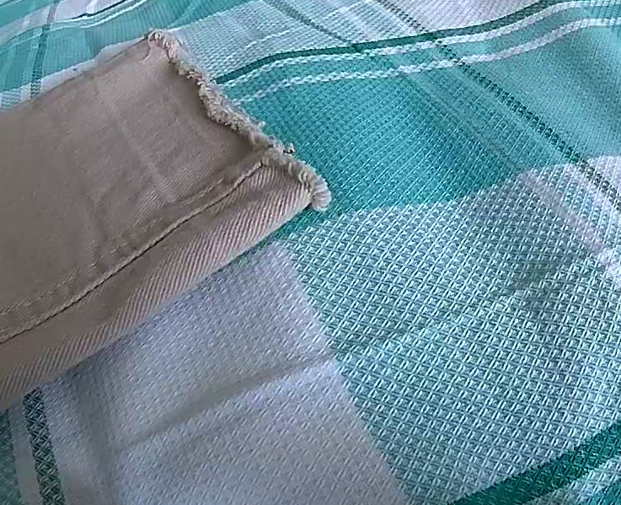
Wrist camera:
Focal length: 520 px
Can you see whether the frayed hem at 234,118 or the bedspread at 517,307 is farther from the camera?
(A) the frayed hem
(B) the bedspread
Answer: (A) the frayed hem
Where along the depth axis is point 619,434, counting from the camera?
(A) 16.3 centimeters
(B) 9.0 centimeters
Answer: (B) 9.0 centimeters
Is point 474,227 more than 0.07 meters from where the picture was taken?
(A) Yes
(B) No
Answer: (A) Yes
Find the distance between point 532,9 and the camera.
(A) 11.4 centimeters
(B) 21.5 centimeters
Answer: (B) 21.5 centimeters
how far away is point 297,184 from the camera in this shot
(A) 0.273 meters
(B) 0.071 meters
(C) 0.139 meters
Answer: (C) 0.139 meters
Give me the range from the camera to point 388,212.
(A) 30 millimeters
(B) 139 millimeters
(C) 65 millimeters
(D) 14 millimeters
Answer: (B) 139 millimeters
